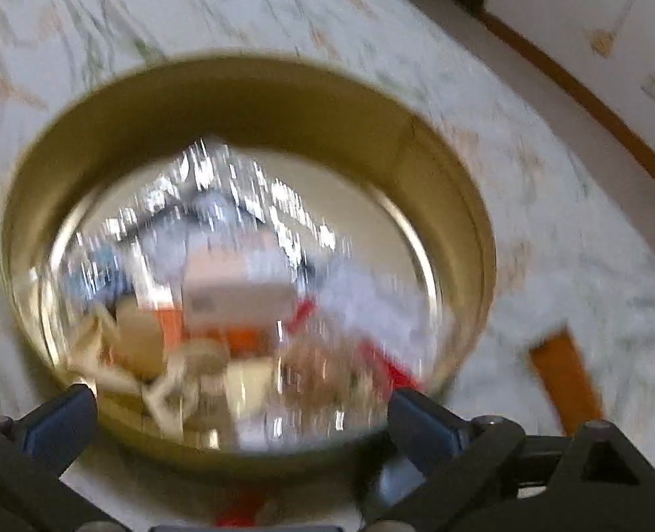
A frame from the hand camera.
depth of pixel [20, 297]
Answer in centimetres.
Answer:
Somewhere near 22.3 centimetres.
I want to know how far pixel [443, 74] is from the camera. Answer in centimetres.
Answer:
48.5 centimetres or so.
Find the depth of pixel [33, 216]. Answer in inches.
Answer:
I'd estimate 10.1 inches.
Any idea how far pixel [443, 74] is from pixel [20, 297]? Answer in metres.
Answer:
Around 0.443 metres, point to point.
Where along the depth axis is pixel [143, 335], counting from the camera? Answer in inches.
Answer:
Depth: 7.5 inches.
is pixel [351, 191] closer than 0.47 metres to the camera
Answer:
Yes
